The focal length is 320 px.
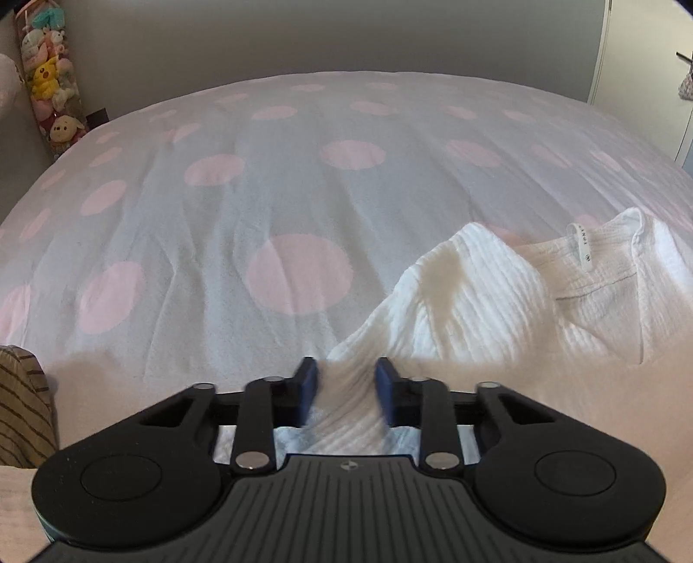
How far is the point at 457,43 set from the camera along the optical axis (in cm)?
117.8

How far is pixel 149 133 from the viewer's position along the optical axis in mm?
422

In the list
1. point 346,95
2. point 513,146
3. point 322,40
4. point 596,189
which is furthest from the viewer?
point 322,40

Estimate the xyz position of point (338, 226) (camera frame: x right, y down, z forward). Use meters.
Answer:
(-0.007, -0.045, 0.234)

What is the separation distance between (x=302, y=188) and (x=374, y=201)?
66 millimetres

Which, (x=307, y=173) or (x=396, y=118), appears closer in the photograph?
(x=307, y=173)

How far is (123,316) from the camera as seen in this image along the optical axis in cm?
17.7

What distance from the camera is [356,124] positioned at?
0.379 metres

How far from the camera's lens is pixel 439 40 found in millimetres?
1168

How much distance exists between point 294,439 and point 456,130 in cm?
41.5

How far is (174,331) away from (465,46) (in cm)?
173.8

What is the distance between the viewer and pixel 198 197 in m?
0.267

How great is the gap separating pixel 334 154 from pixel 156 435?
12.26 inches

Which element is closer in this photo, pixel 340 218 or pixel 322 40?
pixel 340 218

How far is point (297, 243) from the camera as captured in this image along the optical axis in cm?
22.2

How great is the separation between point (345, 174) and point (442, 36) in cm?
148.0

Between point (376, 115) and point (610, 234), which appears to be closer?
point (610, 234)

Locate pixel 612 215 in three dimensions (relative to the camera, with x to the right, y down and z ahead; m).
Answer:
(0.306, -0.083, 0.272)

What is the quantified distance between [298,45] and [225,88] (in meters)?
0.850

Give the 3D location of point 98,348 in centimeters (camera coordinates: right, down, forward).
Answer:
(-16.4, 4.0, 16.0)

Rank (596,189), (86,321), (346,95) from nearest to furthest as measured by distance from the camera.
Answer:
(86,321), (596,189), (346,95)

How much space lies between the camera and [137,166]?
33.4 cm

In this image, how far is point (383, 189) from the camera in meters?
0.270
